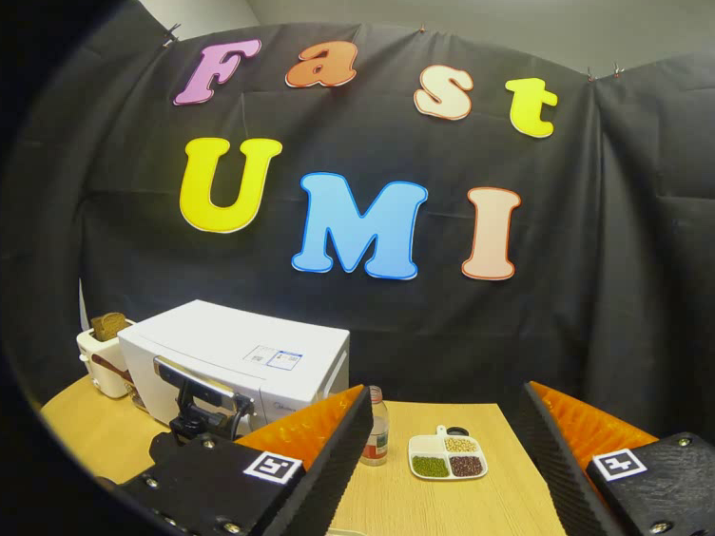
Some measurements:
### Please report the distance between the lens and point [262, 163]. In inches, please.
I'd say 31.5 in.

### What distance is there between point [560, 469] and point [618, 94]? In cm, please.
Somewhere around 117.9 cm.

